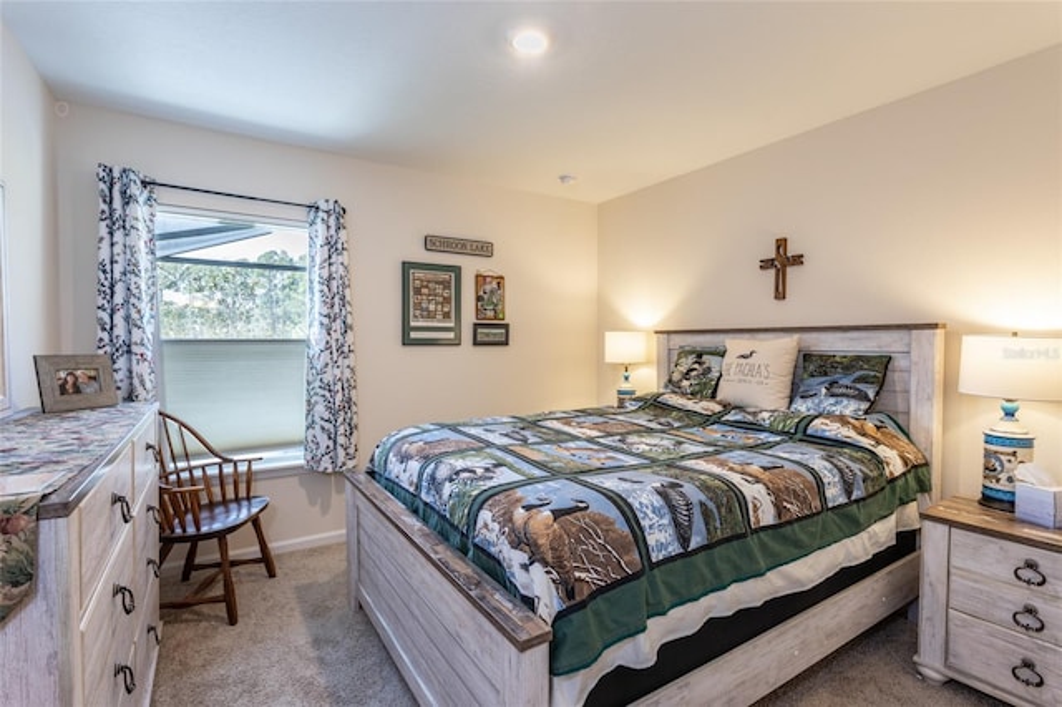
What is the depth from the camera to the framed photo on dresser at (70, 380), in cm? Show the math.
Edges: (37, 385), (116, 385)
Actual size across the view ≈ 31.2 cm
Size in the image = 116 - 37 = 79 px
Focal length ≈ 500 px
Distance = focal length * actual size / size in the image = 500 * 31.2 / 79 = 197.5 cm
